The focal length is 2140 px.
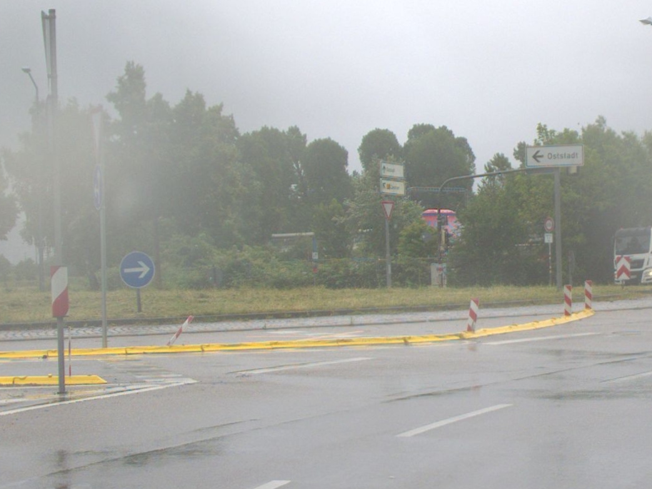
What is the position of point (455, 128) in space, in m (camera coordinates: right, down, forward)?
(2.76, -2.45, 45.61)

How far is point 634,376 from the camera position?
45097mm

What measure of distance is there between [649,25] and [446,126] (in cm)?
482

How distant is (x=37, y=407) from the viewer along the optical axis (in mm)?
19100

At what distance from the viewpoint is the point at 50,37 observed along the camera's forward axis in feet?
68.6

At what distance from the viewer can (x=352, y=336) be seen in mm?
31210

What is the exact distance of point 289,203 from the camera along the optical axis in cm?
3547

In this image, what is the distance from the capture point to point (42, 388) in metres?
21.7

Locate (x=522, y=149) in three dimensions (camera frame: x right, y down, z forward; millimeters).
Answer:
(4192, -2028, 45671)

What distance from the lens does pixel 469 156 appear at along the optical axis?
4574 centimetres

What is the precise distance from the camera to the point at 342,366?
79.8 ft

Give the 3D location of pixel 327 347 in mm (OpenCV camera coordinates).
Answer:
(18, 1355, 28237)

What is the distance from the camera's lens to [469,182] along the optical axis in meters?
45.6
